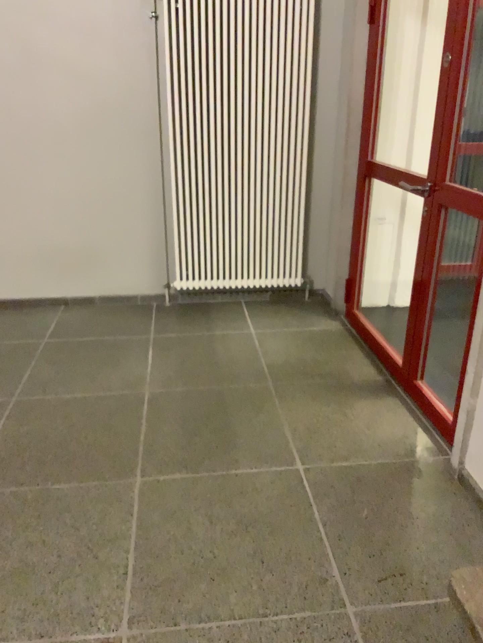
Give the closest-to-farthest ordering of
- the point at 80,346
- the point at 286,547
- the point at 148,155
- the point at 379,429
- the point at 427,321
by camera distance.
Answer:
the point at 286,547
the point at 379,429
the point at 427,321
the point at 80,346
the point at 148,155

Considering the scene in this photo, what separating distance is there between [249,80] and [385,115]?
91cm

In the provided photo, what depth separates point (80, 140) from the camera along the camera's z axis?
3662 millimetres

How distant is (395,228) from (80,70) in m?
2.37

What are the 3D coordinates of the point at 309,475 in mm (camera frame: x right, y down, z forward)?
(287, 667, 2236)

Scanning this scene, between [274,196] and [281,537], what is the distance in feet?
8.33

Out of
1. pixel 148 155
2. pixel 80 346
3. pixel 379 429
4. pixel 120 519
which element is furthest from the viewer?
pixel 148 155

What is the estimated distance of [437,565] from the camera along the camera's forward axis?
1.80m

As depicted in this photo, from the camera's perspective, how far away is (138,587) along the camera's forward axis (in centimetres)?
171

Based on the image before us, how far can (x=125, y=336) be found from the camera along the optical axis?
353 cm

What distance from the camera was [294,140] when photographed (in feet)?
12.2

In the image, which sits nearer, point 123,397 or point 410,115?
point 123,397

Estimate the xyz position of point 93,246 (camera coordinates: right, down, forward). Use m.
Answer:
(-1.08, -0.50, 3.94)

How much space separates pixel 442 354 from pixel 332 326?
749 mm

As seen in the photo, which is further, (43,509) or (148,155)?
(148,155)

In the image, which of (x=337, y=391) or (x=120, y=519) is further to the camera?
(x=337, y=391)

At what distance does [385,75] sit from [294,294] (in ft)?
5.40

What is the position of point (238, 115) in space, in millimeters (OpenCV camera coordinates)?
(-10, -1337, 3609)

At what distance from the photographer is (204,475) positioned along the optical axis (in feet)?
7.32

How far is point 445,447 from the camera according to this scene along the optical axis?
2.37m

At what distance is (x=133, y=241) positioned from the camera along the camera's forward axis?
396cm

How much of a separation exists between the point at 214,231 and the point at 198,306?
0.57 m

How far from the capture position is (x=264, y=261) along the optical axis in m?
4.02
